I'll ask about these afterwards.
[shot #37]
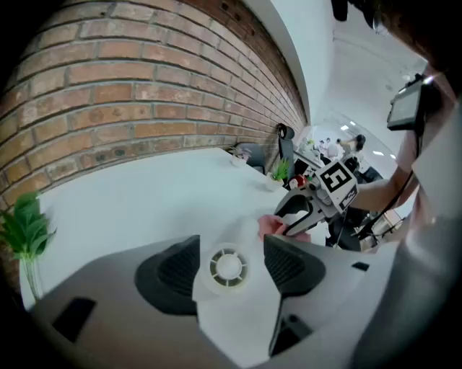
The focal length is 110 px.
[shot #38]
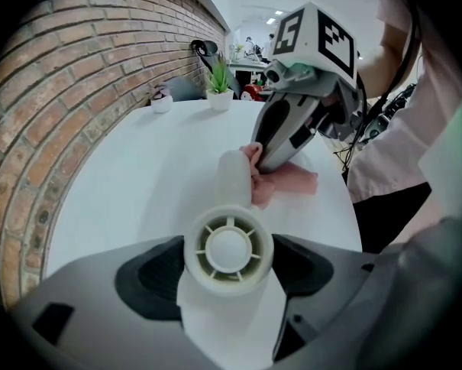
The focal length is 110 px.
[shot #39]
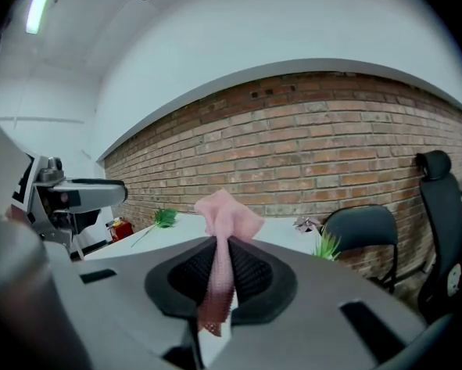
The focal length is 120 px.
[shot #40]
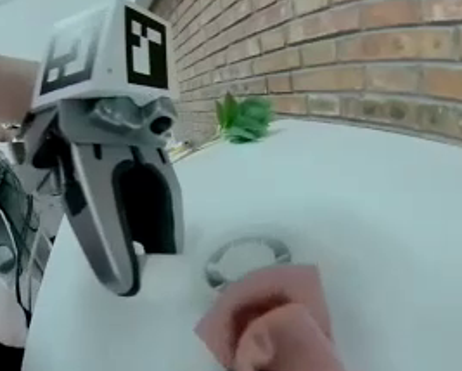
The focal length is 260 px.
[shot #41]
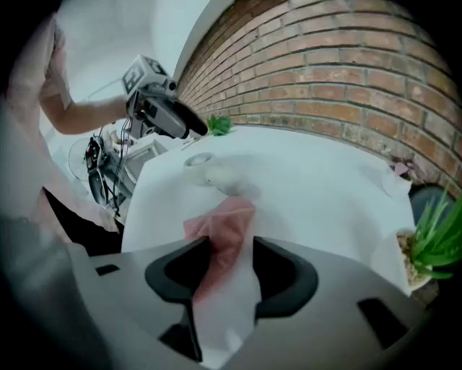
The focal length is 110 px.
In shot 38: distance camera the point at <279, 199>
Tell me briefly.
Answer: Close to 0.144 m.
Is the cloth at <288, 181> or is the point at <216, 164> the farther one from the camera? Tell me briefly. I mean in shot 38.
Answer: I think the point at <216, 164>.
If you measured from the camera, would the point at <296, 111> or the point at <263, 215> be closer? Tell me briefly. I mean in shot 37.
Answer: It looks like the point at <263, 215> is nearer.
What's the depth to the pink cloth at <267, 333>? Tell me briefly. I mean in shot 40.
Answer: Depth: 0.104 m.
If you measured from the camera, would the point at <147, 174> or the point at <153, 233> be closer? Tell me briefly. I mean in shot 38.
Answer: The point at <153, 233>.
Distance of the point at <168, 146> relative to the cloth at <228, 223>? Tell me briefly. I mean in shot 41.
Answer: My estimate is 2.481 m.
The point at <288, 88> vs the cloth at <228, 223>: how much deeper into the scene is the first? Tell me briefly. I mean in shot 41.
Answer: The gap is 0.195 m.
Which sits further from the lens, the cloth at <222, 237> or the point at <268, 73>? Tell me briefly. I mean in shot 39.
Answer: I'd go with the point at <268, 73>.
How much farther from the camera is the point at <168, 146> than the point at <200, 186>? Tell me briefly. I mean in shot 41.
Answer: Estimated 1.849 m.
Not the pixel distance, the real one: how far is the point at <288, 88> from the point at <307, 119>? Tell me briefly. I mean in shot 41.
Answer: Estimated: 0.139 m.
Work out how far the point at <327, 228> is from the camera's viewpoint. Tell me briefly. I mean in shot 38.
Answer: Its depth is about 0.122 m.
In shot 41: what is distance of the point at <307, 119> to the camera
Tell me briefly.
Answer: Looks like 0.322 m.
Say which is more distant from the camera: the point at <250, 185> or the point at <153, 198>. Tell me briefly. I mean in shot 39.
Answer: I'd go with the point at <153, 198>.
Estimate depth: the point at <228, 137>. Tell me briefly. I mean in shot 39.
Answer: Its depth is about 0.586 m.
